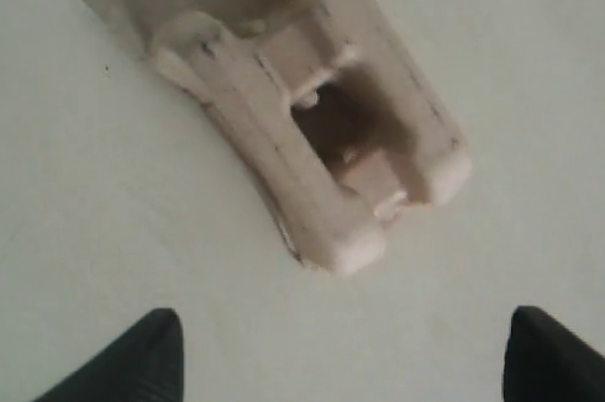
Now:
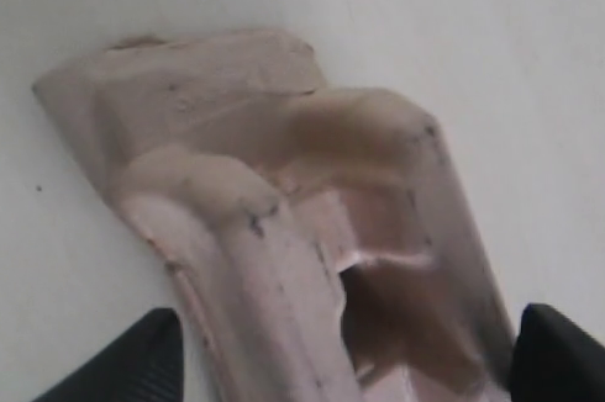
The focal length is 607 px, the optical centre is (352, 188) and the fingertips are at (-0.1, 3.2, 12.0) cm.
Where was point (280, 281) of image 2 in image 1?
[233, 84]
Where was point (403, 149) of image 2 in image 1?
out of view
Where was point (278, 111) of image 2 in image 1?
out of view
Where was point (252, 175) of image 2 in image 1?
[210, 19]
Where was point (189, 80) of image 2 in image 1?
out of view
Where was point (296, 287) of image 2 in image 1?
[246, 87]
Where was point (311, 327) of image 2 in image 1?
[263, 112]
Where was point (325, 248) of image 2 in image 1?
[264, 58]
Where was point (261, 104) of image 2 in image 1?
out of view
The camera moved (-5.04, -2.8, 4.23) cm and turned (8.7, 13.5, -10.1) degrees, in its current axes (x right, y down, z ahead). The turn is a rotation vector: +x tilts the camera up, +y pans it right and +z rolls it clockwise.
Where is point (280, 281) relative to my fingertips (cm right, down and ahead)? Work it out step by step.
In image 1: (233, 84)
Lens distortion: small
Without the rotation = (233, 84) rotated by (-8.7, -13.5, 10.1) degrees = (92, 140)
Shift in x = 92 - 280 = -188 px
Pixels from centre = 92 - 352 = -260 px
Depth = (focal length · move right - pixels from centre · move ahead) / shift = (607 · (-5.04) - (-260) · 4.23) / (-188) = (-3059.28 - (-1099.8)) / (-188) = -1959.48 / (-188) = 10.4 cm
Right of the camera = (x - centre x) · depth / focal length = (280 - 352) · 10.4 / 607 = -1.2 cm
Down from the camera = (y - centre y) · depth / focal length = (281 - 188) · 10.4 / 607 = 1.6 cm
Offset = (right, down, depth) - fingertips = (-1.2, 1.6, 10.4) - (-0.1, 3.2, 12.0) = (-1.1, -1.6, -1.6) cm
Would closing now pinch that exact spot? no
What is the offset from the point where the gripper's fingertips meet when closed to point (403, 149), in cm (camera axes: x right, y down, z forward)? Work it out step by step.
In image 1: out of view, so can't triangulate
Estimated depth ≈ 11.5 cm
Right of the camera = (x - centre x) · depth / focal length = (403 - 352) · 11.5 / 607 = 1.0 cm
Down from the camera = (y - centre y) · depth / focal length = (149 - 188) · 11.5 / 607 = -0.7 cm
Offset = (right, down, depth) - fingertips = (1.0, -0.7, 11.5) - (-0.1, 3.2, 12.0) = (1.1, -3.9, -0.5) cm
Would closing now pinch that exact spot? no
